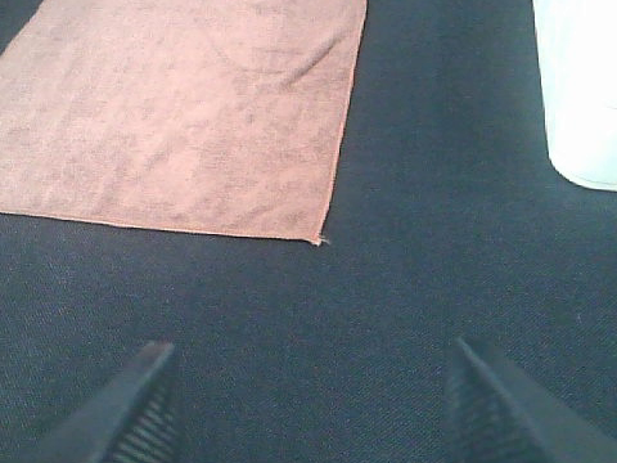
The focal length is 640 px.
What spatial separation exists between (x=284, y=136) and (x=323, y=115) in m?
0.040

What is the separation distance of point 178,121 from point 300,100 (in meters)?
0.104

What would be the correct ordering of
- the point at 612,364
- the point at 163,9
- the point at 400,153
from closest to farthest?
1. the point at 612,364
2. the point at 400,153
3. the point at 163,9

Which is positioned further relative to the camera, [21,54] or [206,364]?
[21,54]

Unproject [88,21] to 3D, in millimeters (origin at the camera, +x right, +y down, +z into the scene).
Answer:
(-216, -206, 633)

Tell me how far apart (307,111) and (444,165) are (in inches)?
4.89

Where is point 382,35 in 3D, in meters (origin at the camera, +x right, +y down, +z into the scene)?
(0.069, -0.184, 0.600)

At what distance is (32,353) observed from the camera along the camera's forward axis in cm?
40.3

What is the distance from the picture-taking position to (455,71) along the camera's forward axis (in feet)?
1.844

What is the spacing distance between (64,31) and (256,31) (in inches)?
7.32

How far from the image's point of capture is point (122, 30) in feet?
2.036

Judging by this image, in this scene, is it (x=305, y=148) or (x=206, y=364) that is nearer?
(x=206, y=364)

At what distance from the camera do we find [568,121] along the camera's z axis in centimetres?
44.7

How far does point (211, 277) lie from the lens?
0.434 meters

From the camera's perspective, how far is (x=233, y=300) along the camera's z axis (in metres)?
0.422

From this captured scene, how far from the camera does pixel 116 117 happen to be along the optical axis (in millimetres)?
540

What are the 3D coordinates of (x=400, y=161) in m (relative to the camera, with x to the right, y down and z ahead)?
(0.071, -0.054, 0.496)

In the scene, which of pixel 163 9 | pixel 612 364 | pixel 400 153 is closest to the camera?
pixel 612 364

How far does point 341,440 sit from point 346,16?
41.7 cm

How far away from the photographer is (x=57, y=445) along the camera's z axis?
0.271 ft

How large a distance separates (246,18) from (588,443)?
1.966ft

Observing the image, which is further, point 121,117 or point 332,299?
point 121,117

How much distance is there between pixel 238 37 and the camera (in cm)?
60.6
